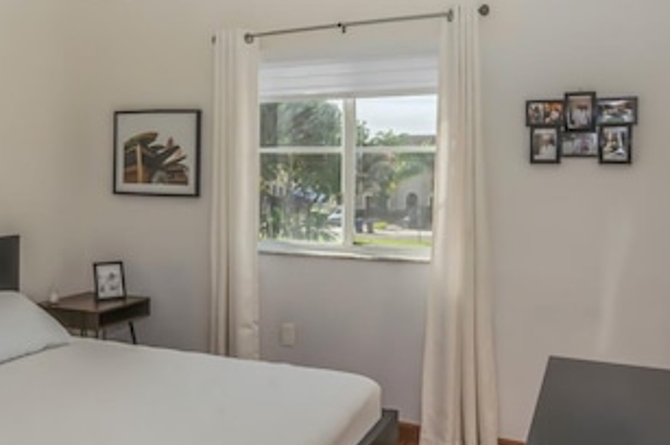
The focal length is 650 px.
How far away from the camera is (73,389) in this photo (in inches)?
97.1

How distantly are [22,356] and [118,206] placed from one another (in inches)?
56.1

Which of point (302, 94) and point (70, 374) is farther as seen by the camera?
point (302, 94)

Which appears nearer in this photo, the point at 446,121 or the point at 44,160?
the point at 446,121

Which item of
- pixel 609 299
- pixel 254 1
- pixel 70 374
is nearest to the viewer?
pixel 70 374

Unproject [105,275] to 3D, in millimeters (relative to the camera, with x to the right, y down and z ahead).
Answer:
(-1388, 315, 3882)

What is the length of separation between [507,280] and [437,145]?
75 cm

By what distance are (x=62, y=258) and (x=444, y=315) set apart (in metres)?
2.39

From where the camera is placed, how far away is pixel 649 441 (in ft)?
5.52

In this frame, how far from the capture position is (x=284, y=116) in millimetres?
3823

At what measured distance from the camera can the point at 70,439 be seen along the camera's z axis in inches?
79.1

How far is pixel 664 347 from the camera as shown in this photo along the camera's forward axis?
10.1 feet

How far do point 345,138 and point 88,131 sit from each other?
5.81 ft

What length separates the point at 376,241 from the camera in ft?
12.0

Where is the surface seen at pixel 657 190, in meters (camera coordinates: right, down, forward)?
(1.45, -0.15, 3.05)

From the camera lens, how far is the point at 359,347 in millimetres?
3635

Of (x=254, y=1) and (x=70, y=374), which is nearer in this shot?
(x=70, y=374)

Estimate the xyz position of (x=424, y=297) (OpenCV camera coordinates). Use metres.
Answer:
(0.46, 0.38, 3.49)

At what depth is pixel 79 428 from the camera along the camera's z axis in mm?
2095

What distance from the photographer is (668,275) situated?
10.0ft

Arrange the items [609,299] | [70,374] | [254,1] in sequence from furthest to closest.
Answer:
[254,1]
[609,299]
[70,374]

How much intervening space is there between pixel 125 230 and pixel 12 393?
1806 millimetres

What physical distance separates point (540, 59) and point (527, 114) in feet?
0.89
